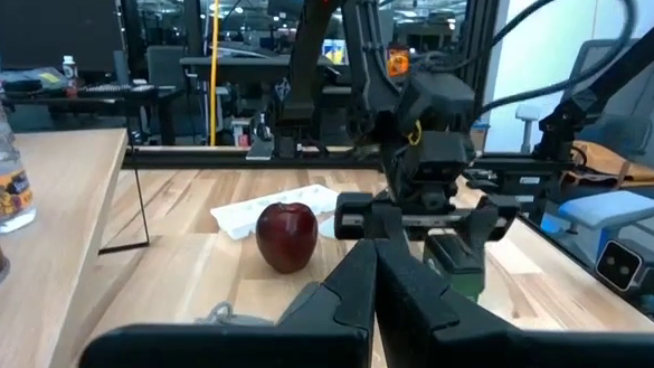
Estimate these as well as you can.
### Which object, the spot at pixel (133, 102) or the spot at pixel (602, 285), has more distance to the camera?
The spot at pixel (133, 102)

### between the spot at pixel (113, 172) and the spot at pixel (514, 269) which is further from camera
The spot at pixel (514, 269)

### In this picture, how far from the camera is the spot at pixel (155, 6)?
320.8 centimeters

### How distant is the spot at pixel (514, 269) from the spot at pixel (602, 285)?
9.4 centimeters

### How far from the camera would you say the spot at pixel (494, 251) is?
48.5 centimeters

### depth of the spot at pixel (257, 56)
109.9 centimeters

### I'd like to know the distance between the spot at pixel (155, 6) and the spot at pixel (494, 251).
362.5 centimeters

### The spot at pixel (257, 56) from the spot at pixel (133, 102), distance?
140.4 centimeters

